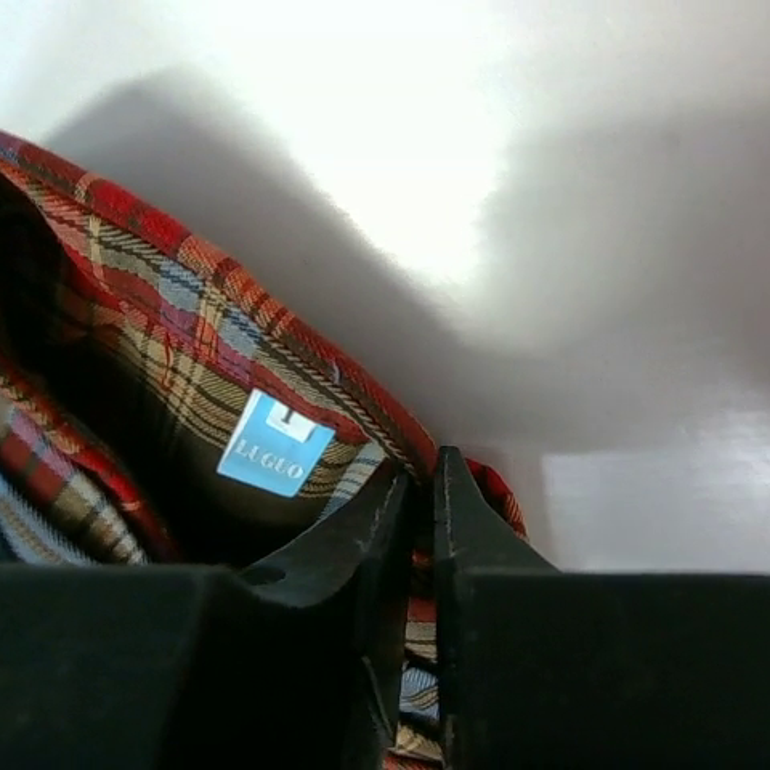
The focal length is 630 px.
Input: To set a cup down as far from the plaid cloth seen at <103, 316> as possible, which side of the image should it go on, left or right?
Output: right
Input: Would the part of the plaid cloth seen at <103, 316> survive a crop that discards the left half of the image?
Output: no
